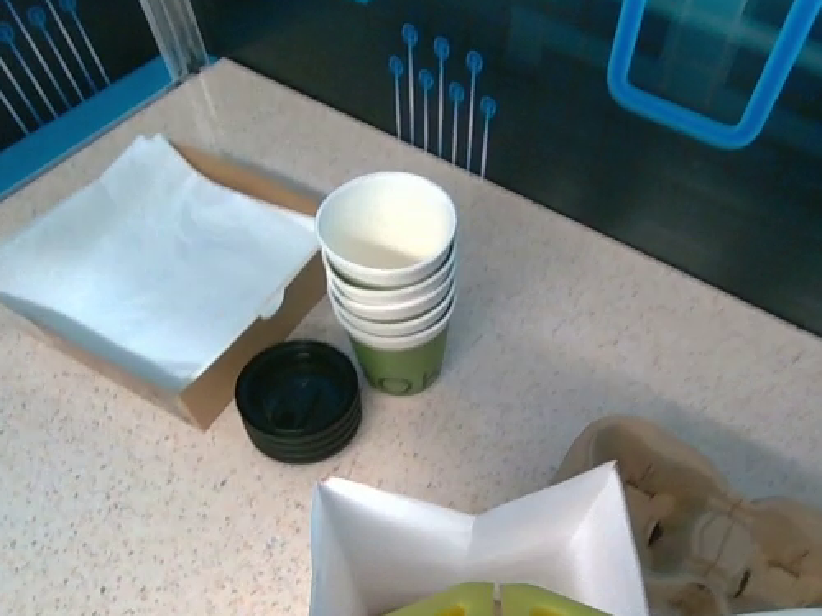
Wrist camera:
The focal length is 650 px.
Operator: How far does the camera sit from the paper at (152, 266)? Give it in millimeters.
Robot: 567 mm
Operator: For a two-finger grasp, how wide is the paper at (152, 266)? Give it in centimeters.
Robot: 20.0 cm
